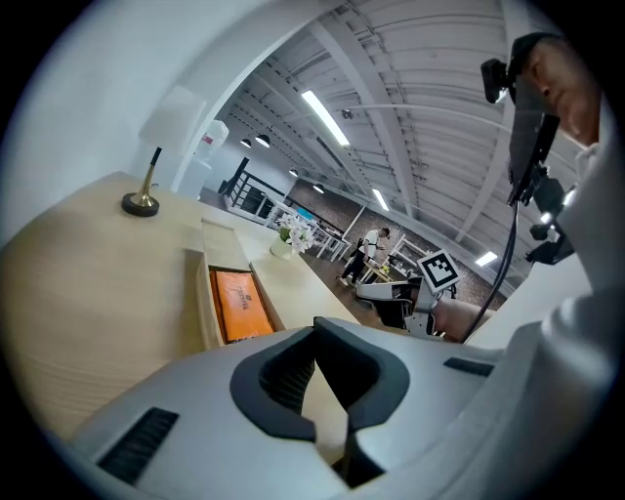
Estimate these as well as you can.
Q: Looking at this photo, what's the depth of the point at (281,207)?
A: 2897 mm
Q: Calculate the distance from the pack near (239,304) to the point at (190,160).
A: 1677 mm
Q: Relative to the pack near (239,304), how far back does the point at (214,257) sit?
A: 62 mm
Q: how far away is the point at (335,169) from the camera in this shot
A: 4684 mm
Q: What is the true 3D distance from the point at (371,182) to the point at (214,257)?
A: 4688 mm
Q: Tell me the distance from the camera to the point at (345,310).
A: 597 mm
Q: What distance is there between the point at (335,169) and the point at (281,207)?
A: 2966 mm
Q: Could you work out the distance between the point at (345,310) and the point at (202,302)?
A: 533 mm
